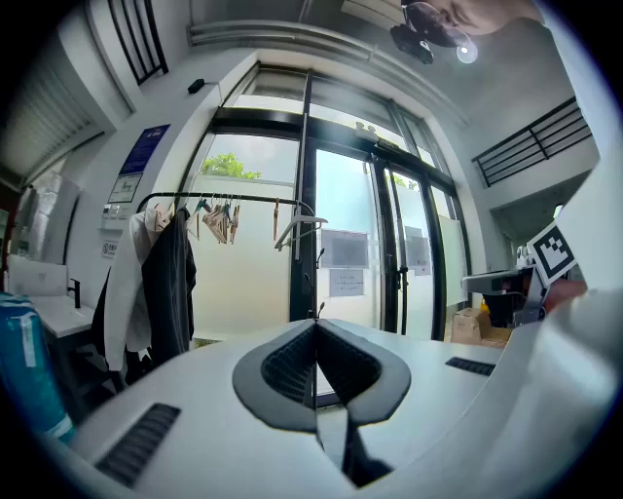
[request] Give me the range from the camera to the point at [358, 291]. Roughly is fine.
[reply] 108 cm.
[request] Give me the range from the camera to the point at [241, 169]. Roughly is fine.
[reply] 105 cm.
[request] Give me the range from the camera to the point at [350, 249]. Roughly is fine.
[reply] 112 cm.
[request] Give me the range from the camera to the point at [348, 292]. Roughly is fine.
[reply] 106 cm.
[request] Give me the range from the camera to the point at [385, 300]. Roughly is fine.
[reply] 110 cm.
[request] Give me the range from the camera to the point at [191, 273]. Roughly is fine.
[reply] 67 cm.
